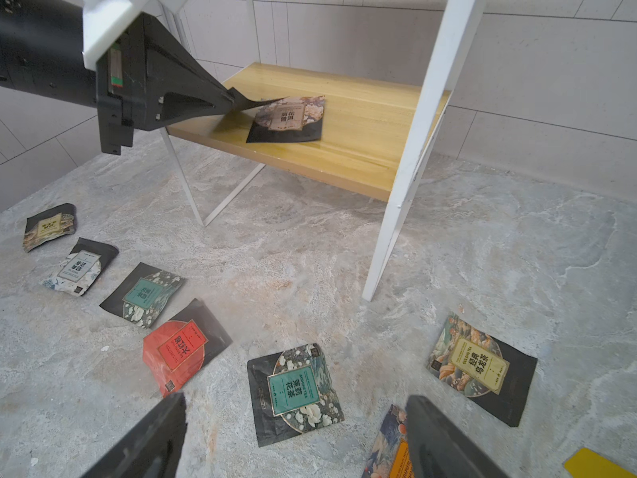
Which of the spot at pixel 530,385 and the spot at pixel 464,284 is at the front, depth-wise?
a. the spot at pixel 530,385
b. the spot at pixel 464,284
a
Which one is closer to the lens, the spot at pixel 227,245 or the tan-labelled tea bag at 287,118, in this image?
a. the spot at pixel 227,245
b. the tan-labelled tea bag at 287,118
b
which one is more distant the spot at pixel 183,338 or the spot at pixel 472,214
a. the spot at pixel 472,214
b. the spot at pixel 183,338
a
